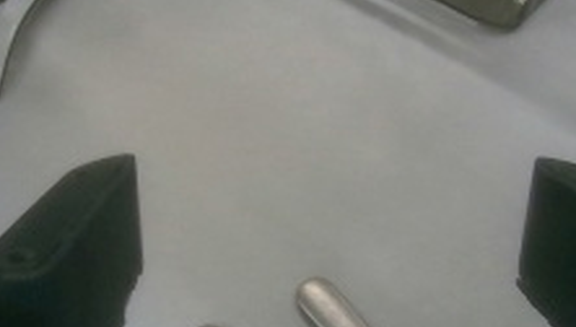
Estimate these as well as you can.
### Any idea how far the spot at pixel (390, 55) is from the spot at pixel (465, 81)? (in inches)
Roughly 1.3 in in a straight line.

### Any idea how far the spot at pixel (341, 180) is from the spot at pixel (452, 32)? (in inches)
Roughly 3.5 in in a straight line.

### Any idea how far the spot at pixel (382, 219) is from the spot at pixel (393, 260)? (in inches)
Roughly 0.6 in in a straight line.

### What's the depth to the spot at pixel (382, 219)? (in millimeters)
Maybe 196 mm.

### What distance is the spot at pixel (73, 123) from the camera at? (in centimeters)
It's roughly 23.0 cm from the lens.

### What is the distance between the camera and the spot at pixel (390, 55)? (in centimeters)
The camera is 23.7 cm from the spot at pixel (390, 55).

